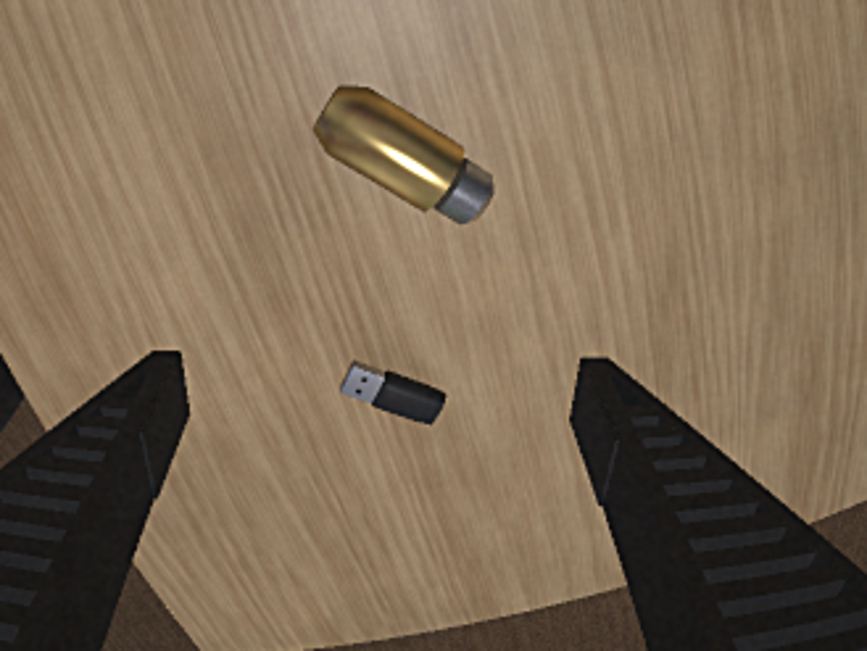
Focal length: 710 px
move to the plug seen at (401, 154) in tool frame: Right by 0.005 m, up by 0.017 m, forward by 0.085 m.
move to the plug seen at (393, 394) in tool frame: Right by 0.004 m, down by 0.070 m, forward by 0.099 m.
move to the surface at (262, 43) in tool frame: Left by 0.035 m, up by 0.045 m, forward by 0.106 m.
